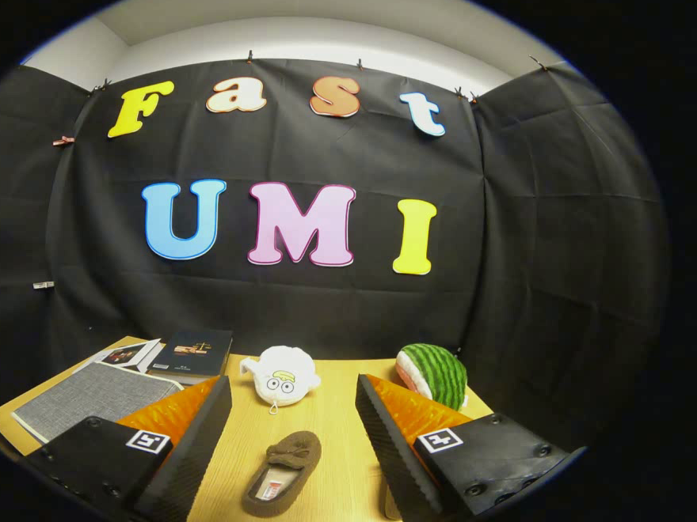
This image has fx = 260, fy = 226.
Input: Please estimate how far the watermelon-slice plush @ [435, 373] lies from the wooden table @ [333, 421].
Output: 25 cm.
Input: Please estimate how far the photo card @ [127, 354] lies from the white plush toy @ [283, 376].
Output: 44 cm.
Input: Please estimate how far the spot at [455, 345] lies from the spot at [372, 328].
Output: 43 cm.
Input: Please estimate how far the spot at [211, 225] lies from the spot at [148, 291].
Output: 38 cm.
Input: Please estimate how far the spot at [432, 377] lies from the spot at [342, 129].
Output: 95 cm.
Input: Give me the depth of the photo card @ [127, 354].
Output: 45 cm.
